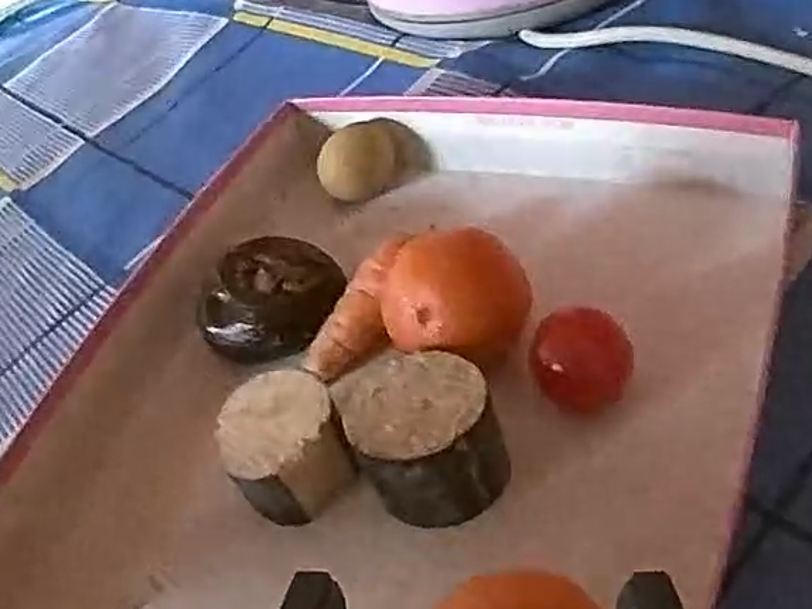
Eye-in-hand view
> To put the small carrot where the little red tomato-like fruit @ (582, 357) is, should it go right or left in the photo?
right
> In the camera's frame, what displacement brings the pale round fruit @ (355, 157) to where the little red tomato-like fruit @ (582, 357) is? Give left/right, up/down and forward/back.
67mm right, then 69mm down, then 80mm back
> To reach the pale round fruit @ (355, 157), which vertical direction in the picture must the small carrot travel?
up
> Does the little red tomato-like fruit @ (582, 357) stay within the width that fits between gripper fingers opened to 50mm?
yes
